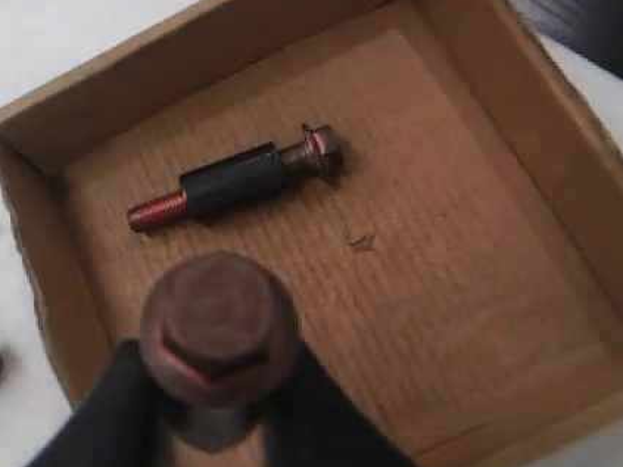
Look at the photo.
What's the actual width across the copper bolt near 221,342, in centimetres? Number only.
1.9
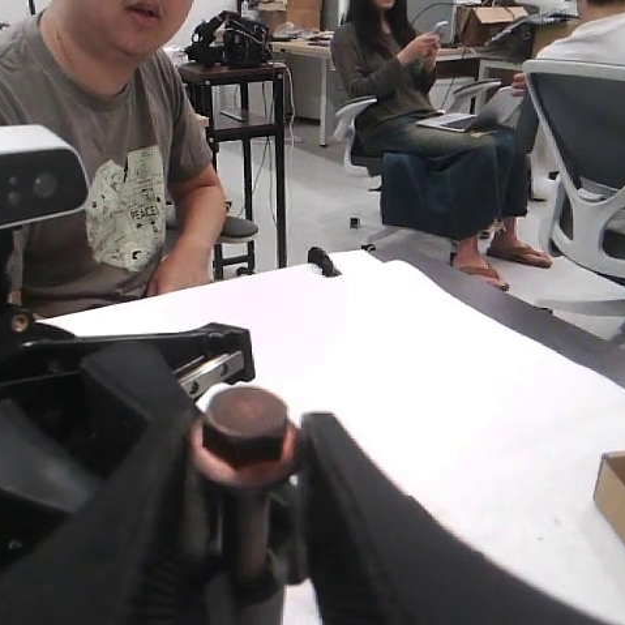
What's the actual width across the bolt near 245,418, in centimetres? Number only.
1.4
